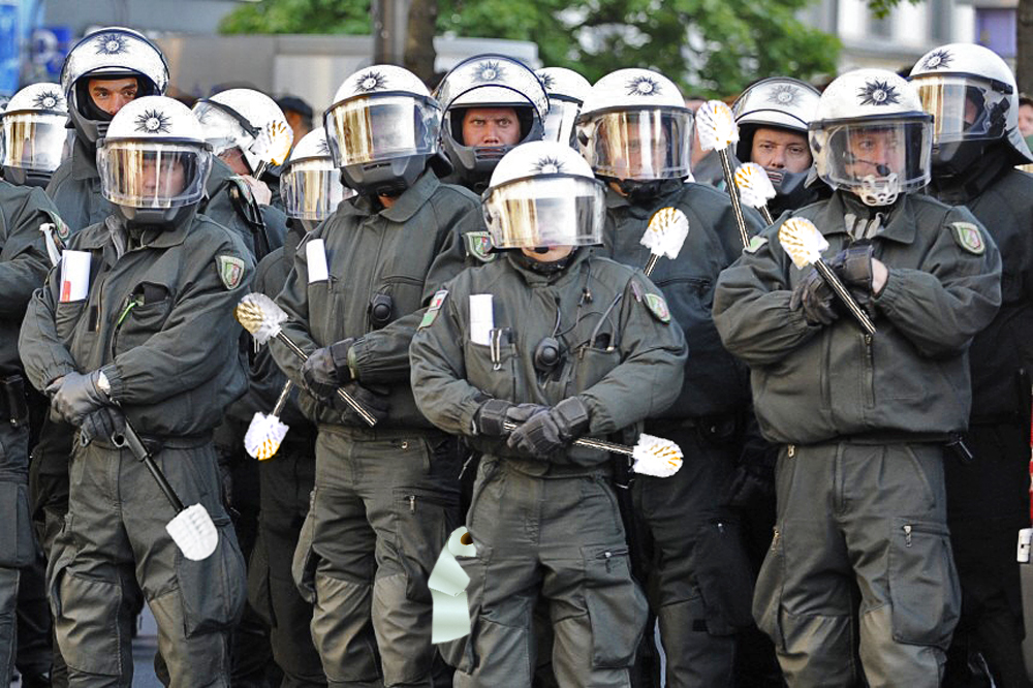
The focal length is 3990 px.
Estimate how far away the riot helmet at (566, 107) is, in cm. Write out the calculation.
Opposite edges: (563, 67), (563, 144)
Real span: about 31.9 cm
Apparent span = 144 - 67 = 77 px
Depth = focal length * real span / apparent span = 3990 * 31.9 / 77 = 1653.0 cm
